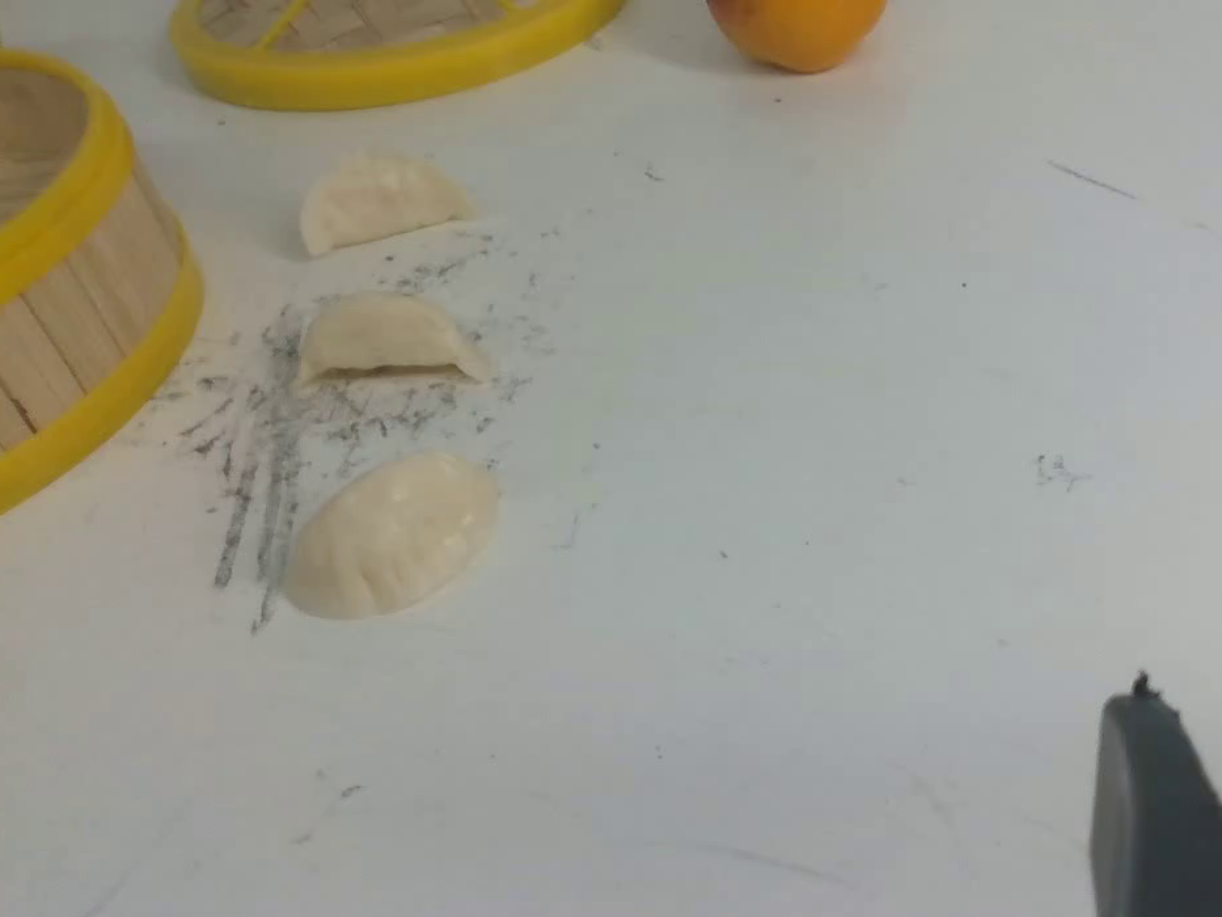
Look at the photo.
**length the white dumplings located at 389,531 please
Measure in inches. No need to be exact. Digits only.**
2

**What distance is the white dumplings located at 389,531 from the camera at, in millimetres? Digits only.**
292

